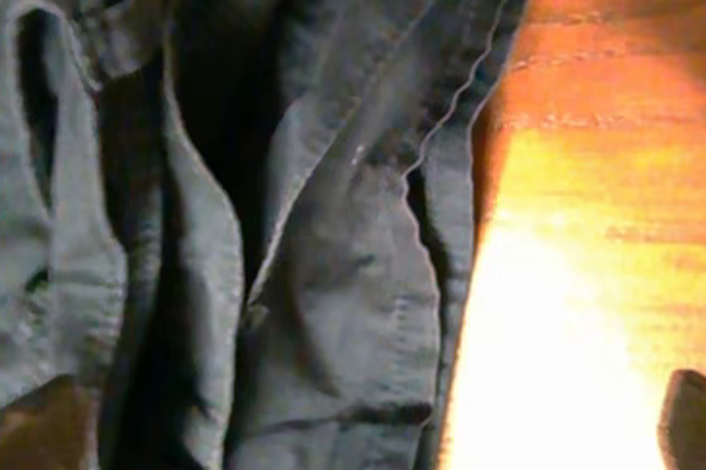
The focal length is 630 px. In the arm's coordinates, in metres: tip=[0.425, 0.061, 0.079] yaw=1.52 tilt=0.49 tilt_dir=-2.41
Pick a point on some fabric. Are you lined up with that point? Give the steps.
Fabric: pixel (0, 12)
Going straight down, the gripper lands at: (485, 291)
Error right in the image ≈ -0.180 m
Error up in the image ≈ 0.089 m
Image right, in the arm's axes = (cos(yaw), sin(yaw)) = (cos(1.52), sin(1.52)) = (0.051, 0.999)
Image up, in the arm's axes = (-sin(yaw), cos(yaw)) = (-0.999, 0.051)
Move = error right · image right + error up · image up = -0.180 · (0.051, 0.999) + 0.089 · (-0.999, 0.051) = (-0.098, -0.175) m
Target = tip + move = (0.425, 0.061) + (-0.098, -0.175) = (0.327, -0.114) m
Distance to move = √((-0.098)² + (-0.175)²) = 0.201 m
Lined up (within 0.02 m)? 0.201 ≥ 0.02, so no
